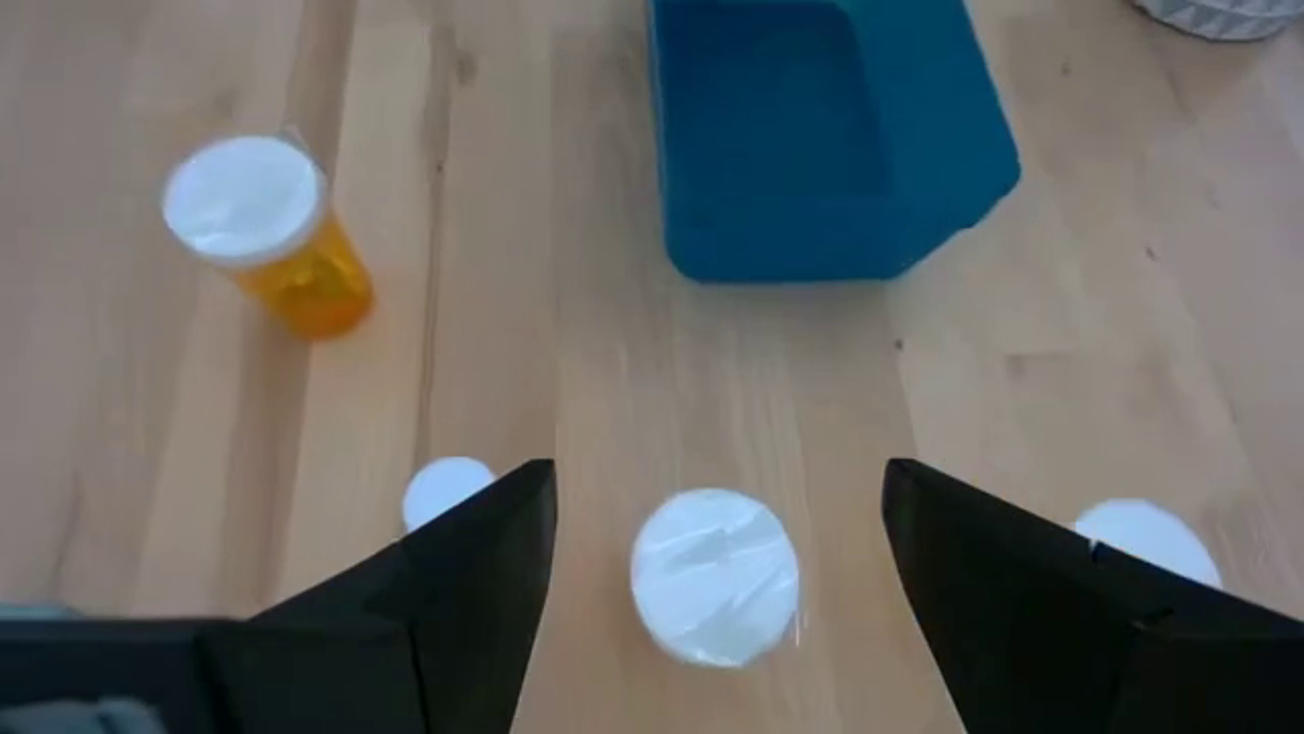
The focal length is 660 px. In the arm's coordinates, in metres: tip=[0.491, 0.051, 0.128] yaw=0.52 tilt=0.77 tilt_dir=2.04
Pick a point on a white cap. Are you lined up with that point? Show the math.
White cap: at (714, 578)
Going straight down, the gripper lands at: (682, 545)
Offset right in the picture ≈ 0.008 m
Offset up in the picture ≈ -0.008 m
Picture right, in the arm's axes = (cos(yaw), sin(yaw)) = (cos(0.52), sin(0.52)) = (0.868, 0.497)
Picture up, in the arm's axes = (-sin(yaw), cos(yaw)) = (-0.497, 0.868)
Move = offset right * picture right + offset up * picture up = 0.008 * (0.868, 0.497) + (-0.008) * (-0.497, 0.868) = (0.011, -0.003) m
Target = tip + move = (0.491, 0.051) + (0.011, -0.003) = (0.502, 0.048) m
Distance to move = sqrt(0.011^2 + (-0.003)^2) = 0.011 m
Lined up (within 0.02 m)? 0.011 < 0.02, so yes
